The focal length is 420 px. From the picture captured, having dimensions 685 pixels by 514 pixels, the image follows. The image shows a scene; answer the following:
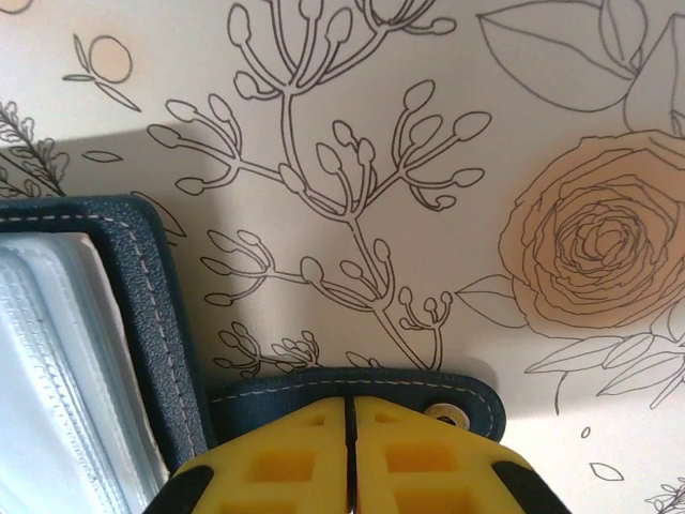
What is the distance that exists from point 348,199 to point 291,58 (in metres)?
0.024

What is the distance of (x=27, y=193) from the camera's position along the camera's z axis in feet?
0.246

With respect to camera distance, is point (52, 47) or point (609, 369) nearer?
point (52, 47)

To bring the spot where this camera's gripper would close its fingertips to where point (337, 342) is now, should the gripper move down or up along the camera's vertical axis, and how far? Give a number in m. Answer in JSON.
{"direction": "up", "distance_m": 0.018}

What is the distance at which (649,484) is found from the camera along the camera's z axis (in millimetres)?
100

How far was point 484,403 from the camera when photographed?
8.8cm

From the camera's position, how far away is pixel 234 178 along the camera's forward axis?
73 mm

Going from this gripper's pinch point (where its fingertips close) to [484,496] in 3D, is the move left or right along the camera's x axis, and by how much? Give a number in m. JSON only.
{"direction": "right", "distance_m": 0.017}

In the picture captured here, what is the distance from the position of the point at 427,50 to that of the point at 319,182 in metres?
0.027

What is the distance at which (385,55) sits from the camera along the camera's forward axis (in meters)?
0.063

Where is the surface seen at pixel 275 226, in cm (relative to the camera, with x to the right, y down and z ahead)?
(-1.3, -0.5, 7.6)

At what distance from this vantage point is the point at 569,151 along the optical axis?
2.69 inches

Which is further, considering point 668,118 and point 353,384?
point 353,384

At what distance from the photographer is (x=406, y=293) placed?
81 millimetres

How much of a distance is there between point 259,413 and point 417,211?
5.6cm

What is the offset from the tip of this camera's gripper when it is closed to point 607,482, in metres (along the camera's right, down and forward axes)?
(0.063, 0.019, 0.007)

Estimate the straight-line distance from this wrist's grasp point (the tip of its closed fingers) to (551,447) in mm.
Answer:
48

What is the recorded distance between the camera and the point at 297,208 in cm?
7.4

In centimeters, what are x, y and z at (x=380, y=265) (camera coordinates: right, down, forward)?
(0.7, 0.2, 7.8)

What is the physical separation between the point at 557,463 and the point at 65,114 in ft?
0.411

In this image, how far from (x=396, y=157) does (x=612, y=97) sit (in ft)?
0.114

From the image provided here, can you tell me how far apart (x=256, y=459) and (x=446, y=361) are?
4.2 cm

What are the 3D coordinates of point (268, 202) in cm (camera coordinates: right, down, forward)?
(-1.4, -1.0, 7.4)

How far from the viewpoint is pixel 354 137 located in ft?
0.226
